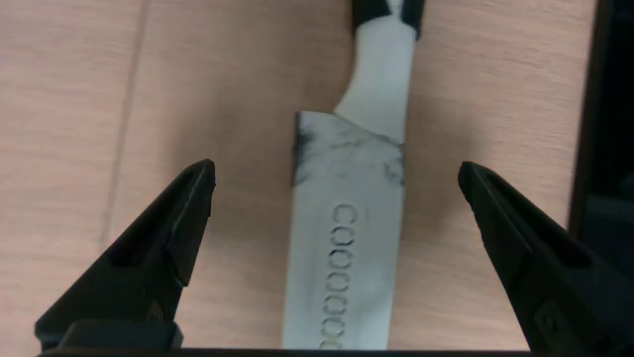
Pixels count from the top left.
what depth is the surface at (77, 240) at
Measure in cm. No need to be exact.
15cm
What's the distance from my viewpoint to the surface at (82, 227) (cm)? No need to be exact.
15cm
Depth of the surface at (52, 295) from the viewer (cm)? No need to be exact.
15cm
How far from the camera would you say the surface at (199, 135) is (cm)? No need to be exact.
15cm
Tell me the distance between the surface at (77, 240) and the surface at (199, 135). Measure in cm. No need to be exact.
8cm
